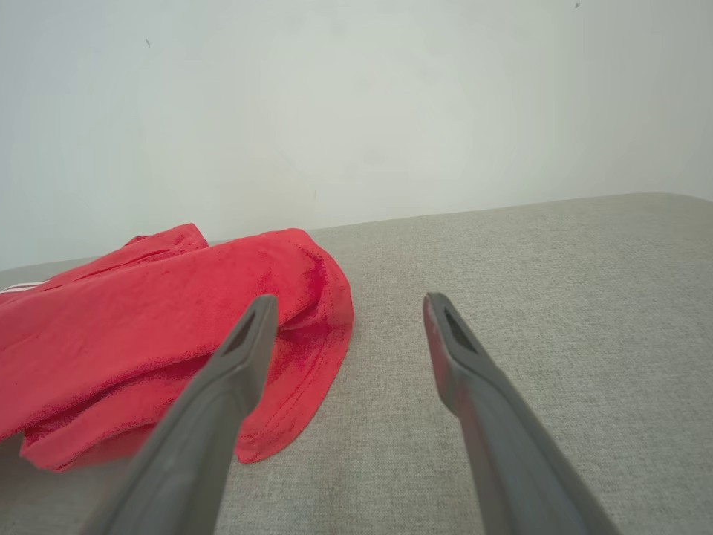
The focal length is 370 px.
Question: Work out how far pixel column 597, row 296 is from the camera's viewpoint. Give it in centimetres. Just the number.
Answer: 24.6

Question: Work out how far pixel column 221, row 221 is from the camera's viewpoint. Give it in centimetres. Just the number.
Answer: 63.0

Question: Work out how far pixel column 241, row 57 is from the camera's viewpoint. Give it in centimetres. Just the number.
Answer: 51.7

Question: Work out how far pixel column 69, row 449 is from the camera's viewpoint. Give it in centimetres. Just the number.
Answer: 17.1

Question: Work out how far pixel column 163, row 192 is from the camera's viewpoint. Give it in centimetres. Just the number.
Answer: 61.5

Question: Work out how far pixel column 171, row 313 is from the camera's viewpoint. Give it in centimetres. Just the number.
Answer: 20.9

